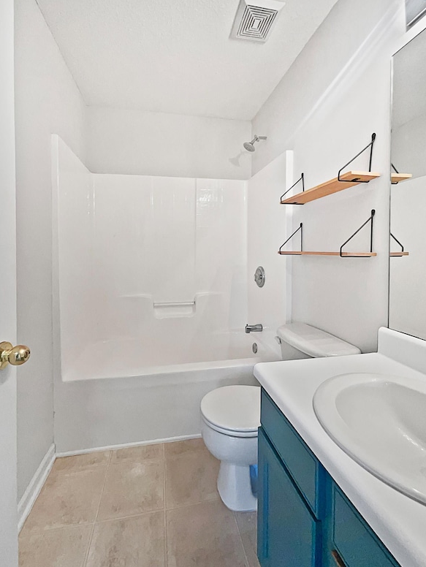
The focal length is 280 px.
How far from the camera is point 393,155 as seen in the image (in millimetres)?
1089

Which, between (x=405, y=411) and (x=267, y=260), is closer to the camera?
(x=405, y=411)

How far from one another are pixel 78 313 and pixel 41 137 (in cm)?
117

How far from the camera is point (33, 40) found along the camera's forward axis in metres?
1.38

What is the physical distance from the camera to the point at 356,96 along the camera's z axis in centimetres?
127

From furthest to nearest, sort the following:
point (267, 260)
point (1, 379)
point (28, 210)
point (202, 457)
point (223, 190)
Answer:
point (223, 190) → point (267, 260) → point (202, 457) → point (28, 210) → point (1, 379)

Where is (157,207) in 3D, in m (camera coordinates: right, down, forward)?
(-0.49, -0.67, 2.50)

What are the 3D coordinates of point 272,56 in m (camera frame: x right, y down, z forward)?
(0.38, -1.45, 1.78)

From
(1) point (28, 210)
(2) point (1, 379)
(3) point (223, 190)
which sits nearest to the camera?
(2) point (1, 379)

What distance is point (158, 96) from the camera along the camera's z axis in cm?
223

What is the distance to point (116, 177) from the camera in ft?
7.80

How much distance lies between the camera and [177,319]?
2.62 meters

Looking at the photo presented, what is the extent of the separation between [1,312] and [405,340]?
123 cm

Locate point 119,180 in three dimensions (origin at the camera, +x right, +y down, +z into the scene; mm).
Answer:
(-799, -880, 2390)

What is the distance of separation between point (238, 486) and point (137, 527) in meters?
0.48

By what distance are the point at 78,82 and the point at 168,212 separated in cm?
115

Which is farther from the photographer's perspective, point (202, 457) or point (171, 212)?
point (171, 212)

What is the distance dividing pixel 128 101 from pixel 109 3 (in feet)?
3.12

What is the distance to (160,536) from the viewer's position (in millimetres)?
1246

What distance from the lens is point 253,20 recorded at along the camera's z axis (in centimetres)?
150

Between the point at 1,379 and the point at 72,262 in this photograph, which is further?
the point at 72,262

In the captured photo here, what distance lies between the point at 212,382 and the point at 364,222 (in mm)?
1282

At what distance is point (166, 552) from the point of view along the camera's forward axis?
1.18 meters
